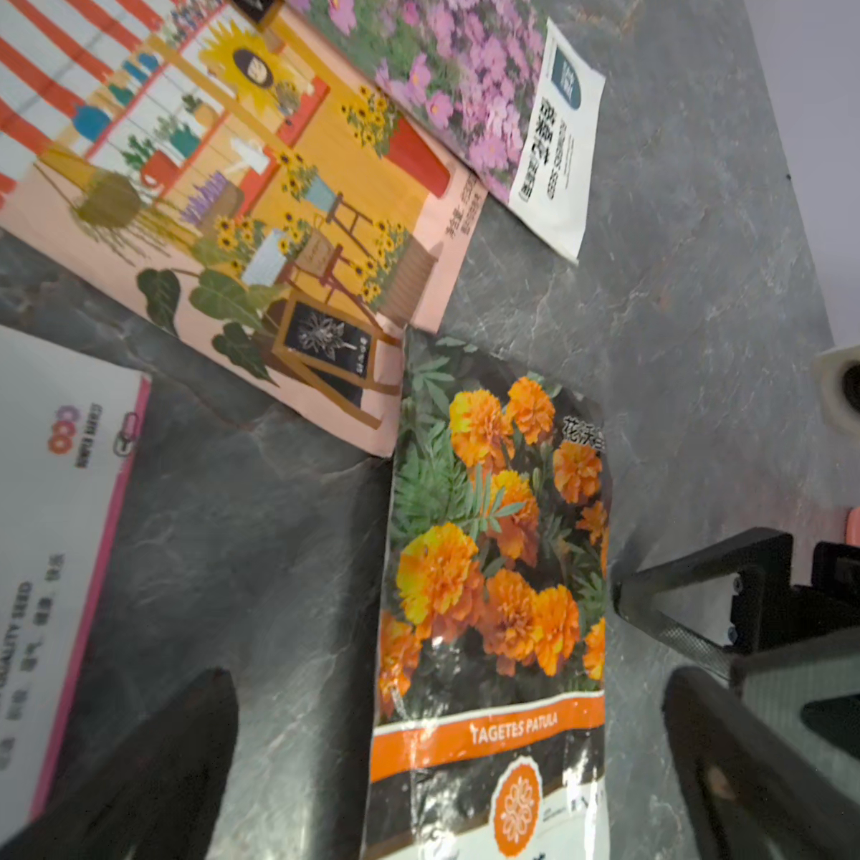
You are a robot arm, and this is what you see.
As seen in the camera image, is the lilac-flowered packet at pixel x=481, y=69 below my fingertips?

No.

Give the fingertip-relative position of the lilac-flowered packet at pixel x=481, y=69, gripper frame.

It's 16mm right, 119mm up and 167mm forward.

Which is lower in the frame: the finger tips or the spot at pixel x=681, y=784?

The spot at pixel x=681, y=784 is lower in the frame.

